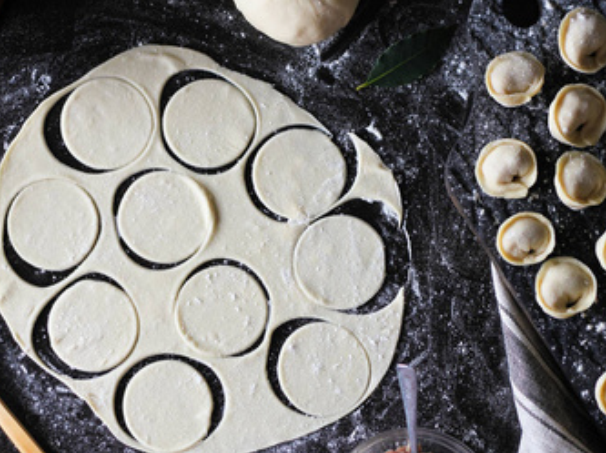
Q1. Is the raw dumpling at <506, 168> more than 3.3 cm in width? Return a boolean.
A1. True

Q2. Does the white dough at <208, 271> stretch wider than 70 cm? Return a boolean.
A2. False

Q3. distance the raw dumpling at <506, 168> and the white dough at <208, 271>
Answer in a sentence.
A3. The direct distance between the raw dumpling at <506, 168> and the white dough at <208, 271> works out to 23.9 cm.

